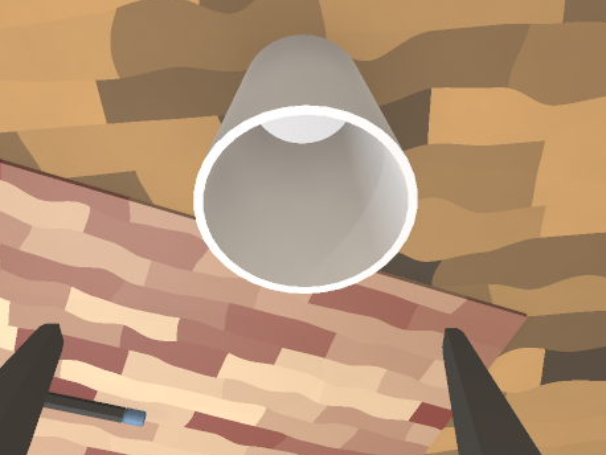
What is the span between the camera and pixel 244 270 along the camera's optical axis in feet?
0.78

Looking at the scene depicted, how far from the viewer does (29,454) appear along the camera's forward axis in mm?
428

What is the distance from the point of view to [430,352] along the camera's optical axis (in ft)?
1.25

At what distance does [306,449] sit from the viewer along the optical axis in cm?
42.8

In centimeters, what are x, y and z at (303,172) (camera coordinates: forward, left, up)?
(29.0, 0.0, 2.3)

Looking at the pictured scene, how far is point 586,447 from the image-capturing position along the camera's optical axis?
17.09 inches

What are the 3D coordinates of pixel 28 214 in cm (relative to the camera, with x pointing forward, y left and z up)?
(32.6, 12.9, 0.6)

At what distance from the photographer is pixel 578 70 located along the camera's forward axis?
0.957ft

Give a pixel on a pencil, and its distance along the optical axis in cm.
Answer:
[52, 401], 38.9 cm

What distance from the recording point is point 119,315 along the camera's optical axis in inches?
14.28

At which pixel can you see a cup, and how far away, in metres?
(304, 173), 0.289 metres

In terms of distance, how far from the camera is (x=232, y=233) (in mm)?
243
